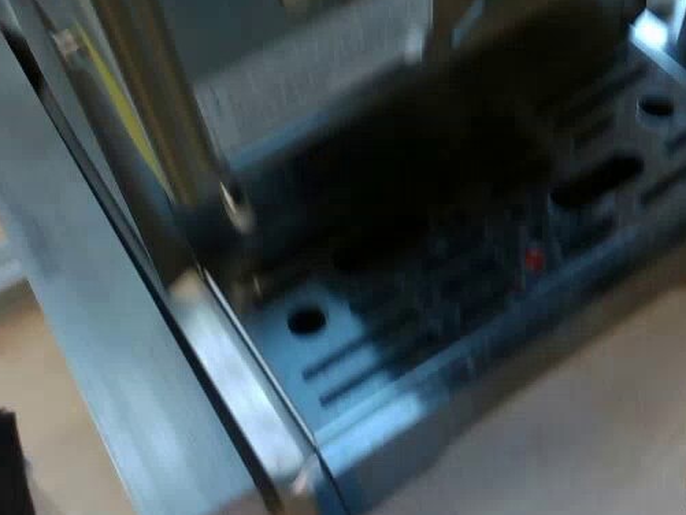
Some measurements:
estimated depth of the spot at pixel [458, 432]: 0.416 metres
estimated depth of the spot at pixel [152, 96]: 0.192 metres
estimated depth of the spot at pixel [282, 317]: 0.399 metres
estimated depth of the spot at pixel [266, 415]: 0.375 metres
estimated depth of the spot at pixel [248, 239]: 0.422 metres
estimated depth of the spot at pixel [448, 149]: 0.447 metres
